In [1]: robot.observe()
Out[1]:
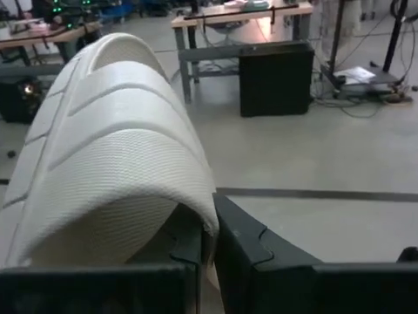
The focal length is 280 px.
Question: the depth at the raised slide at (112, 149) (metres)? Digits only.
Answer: 0.08

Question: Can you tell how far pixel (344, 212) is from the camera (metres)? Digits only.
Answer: 1.73

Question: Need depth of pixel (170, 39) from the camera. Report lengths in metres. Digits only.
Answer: 4.89

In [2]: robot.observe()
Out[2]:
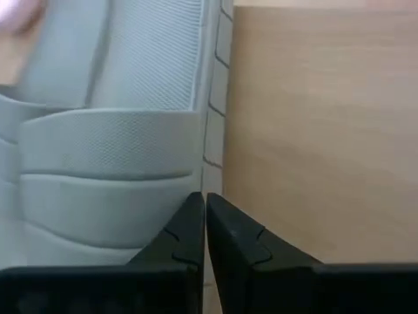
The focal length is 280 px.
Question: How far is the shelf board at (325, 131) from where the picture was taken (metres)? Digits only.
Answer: 0.18

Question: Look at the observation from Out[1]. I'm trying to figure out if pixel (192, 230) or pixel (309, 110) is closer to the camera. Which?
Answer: pixel (192, 230)

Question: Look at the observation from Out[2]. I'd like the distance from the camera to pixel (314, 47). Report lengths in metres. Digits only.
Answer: 0.19

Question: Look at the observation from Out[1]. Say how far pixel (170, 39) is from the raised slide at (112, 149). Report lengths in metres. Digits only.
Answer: 5.26

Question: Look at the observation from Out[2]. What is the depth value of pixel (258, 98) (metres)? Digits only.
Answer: 0.20

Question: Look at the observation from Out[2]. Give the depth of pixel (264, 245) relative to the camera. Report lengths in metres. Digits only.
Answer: 0.07

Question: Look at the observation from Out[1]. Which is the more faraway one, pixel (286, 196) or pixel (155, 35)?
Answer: pixel (155, 35)

